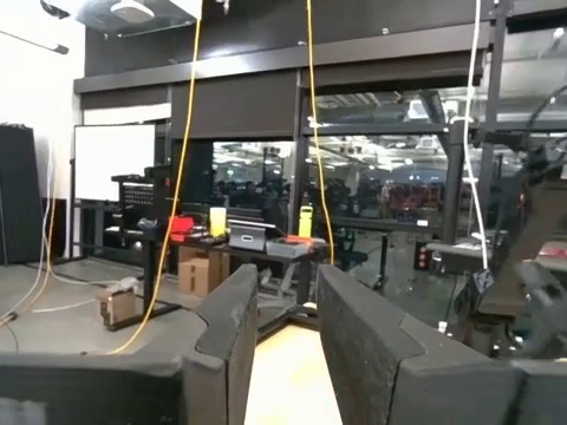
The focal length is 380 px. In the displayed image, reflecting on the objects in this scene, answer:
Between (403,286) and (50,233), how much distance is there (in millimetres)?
3560

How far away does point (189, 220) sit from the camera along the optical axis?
2806 mm

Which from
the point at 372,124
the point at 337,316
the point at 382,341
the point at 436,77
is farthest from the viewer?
the point at 372,124

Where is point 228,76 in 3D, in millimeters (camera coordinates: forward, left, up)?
(3104, 455, 1115)

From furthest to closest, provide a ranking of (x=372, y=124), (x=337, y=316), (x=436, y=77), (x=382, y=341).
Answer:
(x=372, y=124) > (x=436, y=77) > (x=337, y=316) > (x=382, y=341)

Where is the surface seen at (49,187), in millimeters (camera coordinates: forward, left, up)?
(3792, 2458, 267)

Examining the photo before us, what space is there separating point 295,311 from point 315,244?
68.32 inches

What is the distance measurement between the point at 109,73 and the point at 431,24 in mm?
2883

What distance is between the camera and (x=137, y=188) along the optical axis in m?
2.63

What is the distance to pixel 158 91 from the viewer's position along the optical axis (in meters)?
3.42

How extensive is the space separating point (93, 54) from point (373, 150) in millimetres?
2902

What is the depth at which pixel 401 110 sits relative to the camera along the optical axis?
3.03m

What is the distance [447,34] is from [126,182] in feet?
7.59

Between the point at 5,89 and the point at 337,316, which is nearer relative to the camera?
the point at 337,316

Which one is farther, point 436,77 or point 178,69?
point 178,69

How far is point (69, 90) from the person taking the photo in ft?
12.56

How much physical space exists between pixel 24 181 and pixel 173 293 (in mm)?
1859

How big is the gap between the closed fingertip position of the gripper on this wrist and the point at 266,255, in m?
2.23

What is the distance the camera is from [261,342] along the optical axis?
749 mm

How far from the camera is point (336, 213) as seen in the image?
11.639 feet

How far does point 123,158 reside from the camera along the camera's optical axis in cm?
352.7

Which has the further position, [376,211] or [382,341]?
[376,211]

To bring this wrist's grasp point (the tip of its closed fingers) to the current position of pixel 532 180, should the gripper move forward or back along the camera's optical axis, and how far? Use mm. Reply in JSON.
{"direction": "forward", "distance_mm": 421}

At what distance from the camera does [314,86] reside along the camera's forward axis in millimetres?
2827

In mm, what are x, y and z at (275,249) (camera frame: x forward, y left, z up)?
(2307, 52, -224)

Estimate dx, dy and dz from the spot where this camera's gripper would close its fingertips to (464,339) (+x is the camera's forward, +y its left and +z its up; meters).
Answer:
(0.591, -0.319, -0.206)

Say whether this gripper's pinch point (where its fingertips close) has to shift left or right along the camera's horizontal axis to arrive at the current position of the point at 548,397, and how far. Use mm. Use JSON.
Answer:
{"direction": "right", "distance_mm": 24}
